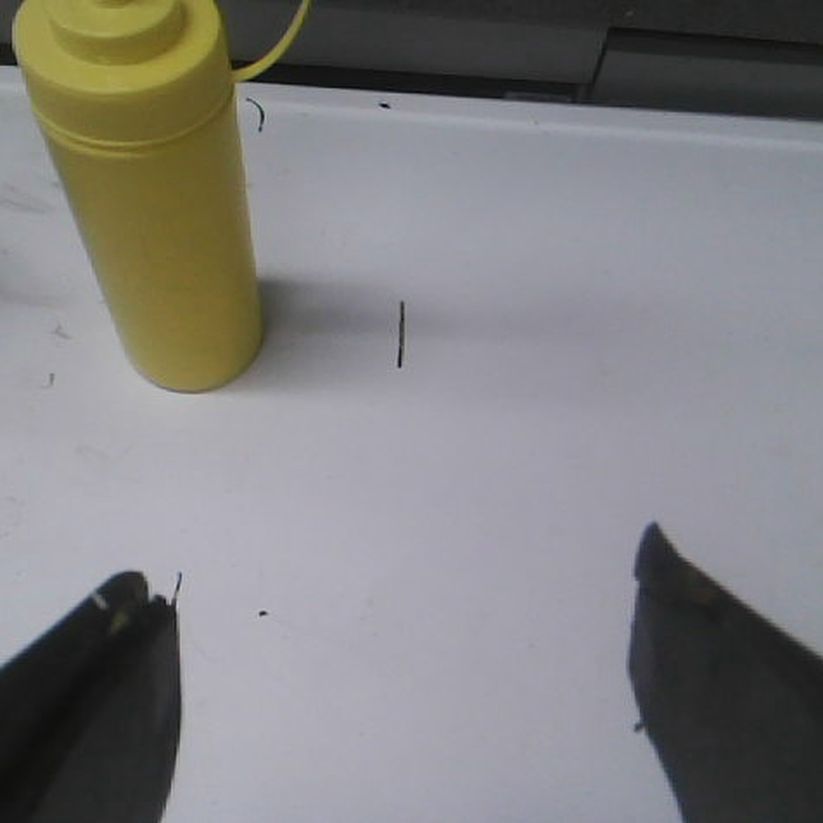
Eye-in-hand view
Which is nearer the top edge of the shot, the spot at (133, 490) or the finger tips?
the spot at (133, 490)
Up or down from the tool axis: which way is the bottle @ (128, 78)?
up
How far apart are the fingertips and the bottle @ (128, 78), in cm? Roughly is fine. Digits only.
19
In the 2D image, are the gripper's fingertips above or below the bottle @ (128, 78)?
below
